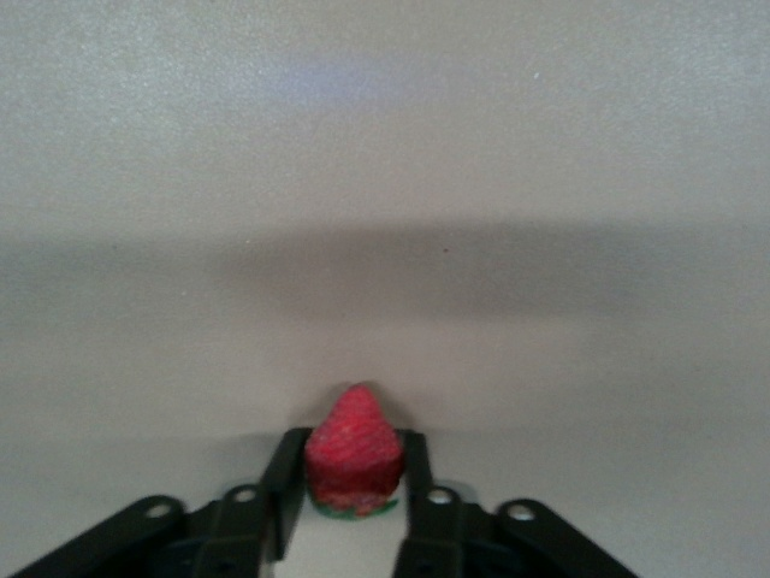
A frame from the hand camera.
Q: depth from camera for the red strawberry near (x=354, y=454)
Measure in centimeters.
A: 13.6
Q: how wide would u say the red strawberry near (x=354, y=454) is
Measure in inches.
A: 1.2
